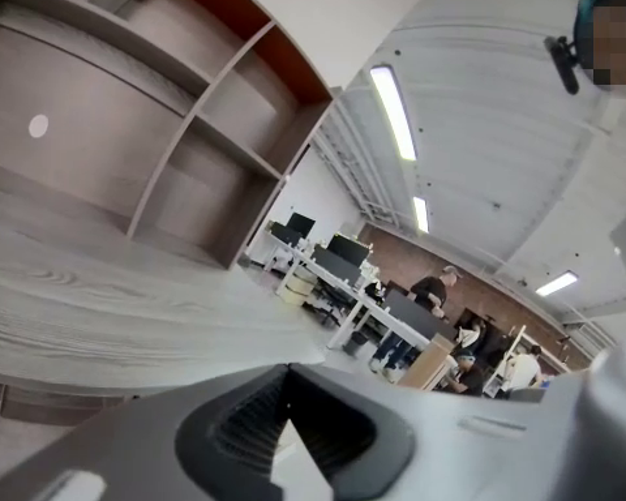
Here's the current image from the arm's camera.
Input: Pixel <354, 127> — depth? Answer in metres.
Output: Along the camera's viewing axis, pixel <354, 127> is 2.692 metres out.
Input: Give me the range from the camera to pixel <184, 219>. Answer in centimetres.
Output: The estimated depth of pixel <184, 219> from the camera is 45.7 centimetres.
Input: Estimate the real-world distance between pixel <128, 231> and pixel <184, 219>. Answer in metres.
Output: Pixel <184, 219> lies at a distance from pixel <128, 231> of about 0.188 metres.
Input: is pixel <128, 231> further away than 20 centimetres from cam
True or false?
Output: True
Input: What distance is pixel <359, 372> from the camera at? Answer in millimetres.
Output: Measured from the camera, pixel <359, 372> is 2111 millimetres away.
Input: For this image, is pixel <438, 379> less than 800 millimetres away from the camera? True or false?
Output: False
